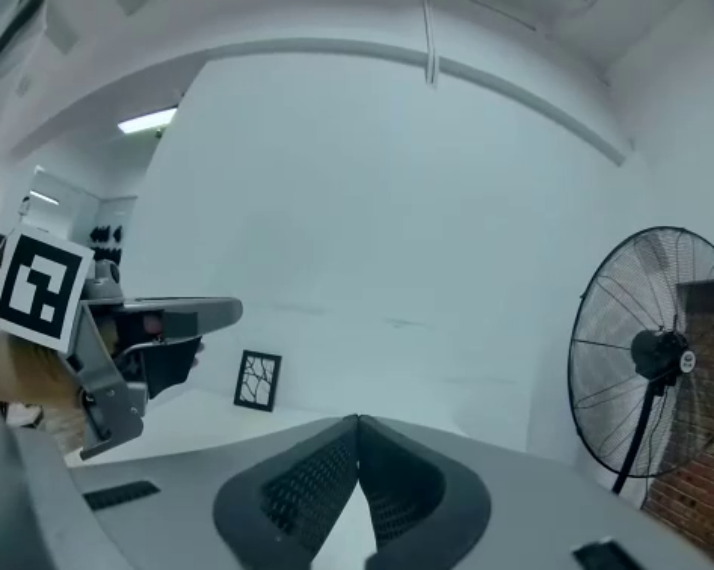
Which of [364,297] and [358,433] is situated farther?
[364,297]

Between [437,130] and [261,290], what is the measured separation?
0.775 m

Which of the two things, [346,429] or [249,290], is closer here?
[346,429]

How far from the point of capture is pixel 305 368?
0.586 m

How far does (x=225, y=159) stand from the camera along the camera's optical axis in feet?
2.184

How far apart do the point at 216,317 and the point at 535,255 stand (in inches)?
33.95

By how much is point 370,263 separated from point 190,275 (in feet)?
1.792

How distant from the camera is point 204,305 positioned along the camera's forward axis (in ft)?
0.528

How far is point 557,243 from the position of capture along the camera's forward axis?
65.5 cm

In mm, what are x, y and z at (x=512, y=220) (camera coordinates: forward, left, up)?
(659, -509, 221)

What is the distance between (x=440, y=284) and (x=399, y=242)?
0.167 metres

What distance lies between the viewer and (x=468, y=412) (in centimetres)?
57.3

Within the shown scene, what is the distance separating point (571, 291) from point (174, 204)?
1.413 m

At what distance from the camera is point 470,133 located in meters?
0.698

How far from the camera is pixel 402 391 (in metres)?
0.581

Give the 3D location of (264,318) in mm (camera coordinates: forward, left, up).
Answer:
(604, 256, -91)

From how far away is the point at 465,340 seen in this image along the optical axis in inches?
23.81

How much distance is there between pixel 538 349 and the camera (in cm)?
60.3

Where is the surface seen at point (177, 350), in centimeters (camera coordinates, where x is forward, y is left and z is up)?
(16.4, 15.7, -5.4)

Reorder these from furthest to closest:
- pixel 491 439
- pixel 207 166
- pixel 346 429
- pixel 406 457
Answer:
pixel 207 166, pixel 491 439, pixel 346 429, pixel 406 457

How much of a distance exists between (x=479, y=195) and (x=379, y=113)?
1.424 feet

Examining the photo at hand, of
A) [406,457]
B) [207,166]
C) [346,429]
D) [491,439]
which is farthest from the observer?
[207,166]

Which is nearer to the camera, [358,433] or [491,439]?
[358,433]
